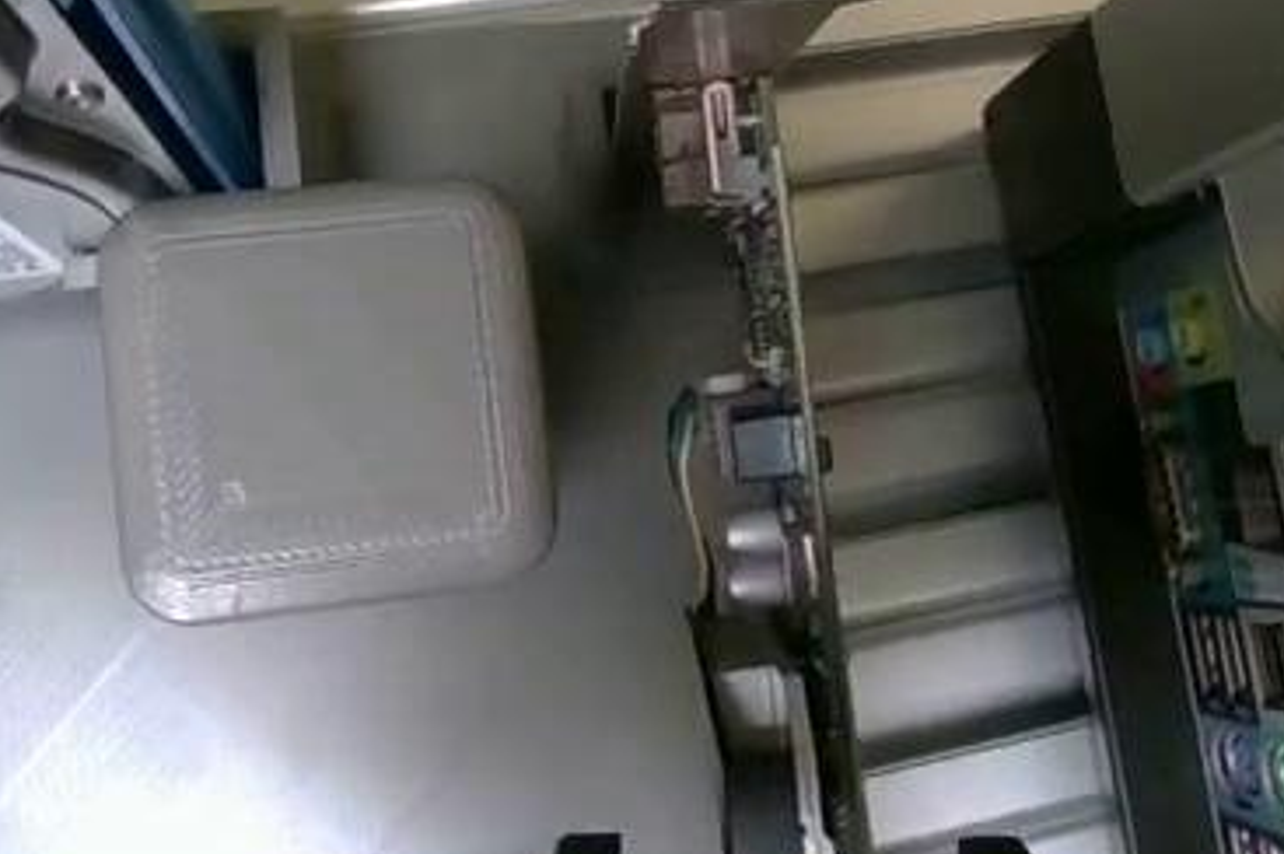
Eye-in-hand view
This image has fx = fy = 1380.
width (the grey square block at (323, 348)): 2.8 centimetres.
the grey square block at (323, 348) camera range: 9.1 centimetres.
